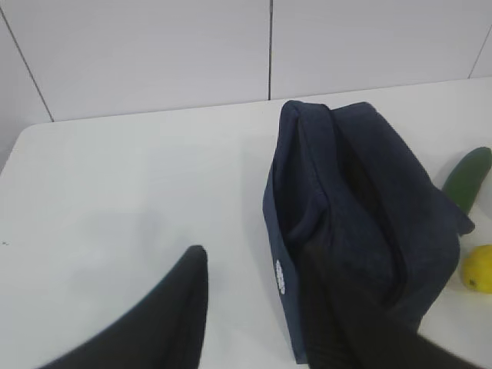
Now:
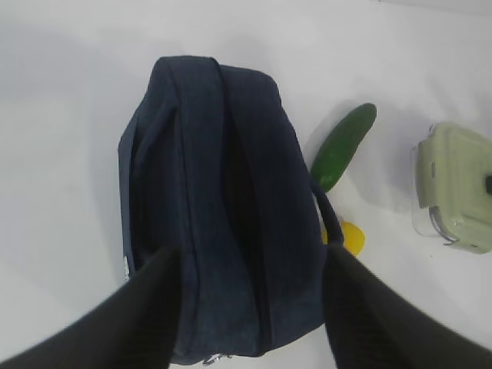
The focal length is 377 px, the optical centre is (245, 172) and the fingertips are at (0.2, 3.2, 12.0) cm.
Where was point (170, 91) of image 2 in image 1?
[292, 111]
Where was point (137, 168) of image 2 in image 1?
[277, 183]
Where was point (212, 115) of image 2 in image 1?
[325, 126]
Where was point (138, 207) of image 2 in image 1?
[282, 205]
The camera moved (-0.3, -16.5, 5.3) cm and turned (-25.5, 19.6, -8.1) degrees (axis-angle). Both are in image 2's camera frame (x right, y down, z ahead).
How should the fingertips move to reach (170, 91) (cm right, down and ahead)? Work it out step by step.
Same point in image 1: (292, 111)
Lens distortion: small
With the camera's turn undone = (292, 111) rotated by (25.5, -19.6, 8.1) degrees = (180, -93)
Parallax in y = -93 − 91 = -184 px
Pixels from centre = -93 − 172 = -265 px
Depth = (focal length × move down − pixels from centre × move ahead) ÷ parallax = (377 × (-16.5) − (-265) × 5.3) ÷ (-184) = (-6220.5 − (-1404.5)) ÷ (-184) = -4816 ÷ (-184) = 26.2 cm
Right of the camera = (x − centre x) × depth ÷ focal length = (170 − 245) × 26.2 ÷ 377 = -5.2 cm
Down from the camera = (y − centre y) × depth ÷ focal length = (91 − 172) × 26.2 ÷ 377 = -5.6 cm
Offset = (right, down, depth) − fingertips = (-5.2, -5.6, 26.2) − (0.2, 3.2, 12.0) = (-5.4, -8.8, 14.2) cm
Would closing now pinch that exact spot? no
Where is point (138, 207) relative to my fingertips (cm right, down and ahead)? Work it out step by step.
Same point in image 1: (282, 205)
Lens distortion: small
With the camera's turn undone = (282, 205) rotated by (25.5, -19.6, 8.1) degrees = (155, 24)
Parallax in y = 24 − 207 = -183 px
Pixels from centre = 24 − 172 = -148 px
Depth = (focal length × move down − pixels from centre × move ahead) ÷ parallax = (377 × (-16.5) − (-148) × 5.3) ÷ (-183) = (-6220.5 − (-784.4)) ÷ (-183) = -5436.1 ÷ (-183) = 29.7 cm
Right of the camera = (x − centre x) × depth ÷ focal length = (138 − 245) × 29.7 ÷ 377 = -8.4 cm
Down from the camera = (y − centre y) × depth ÷ focal length = (207 − 172) × 29.7 ÷ 377 = 2.8 cm
Offset = (right, down, depth) − fingertips = (-8.4, 2.8, 29.7) − (0.2, 3.2, 12.0) = (-8.6, -0.4, 17.7) cm
Would closing now pinch that exact spot? no
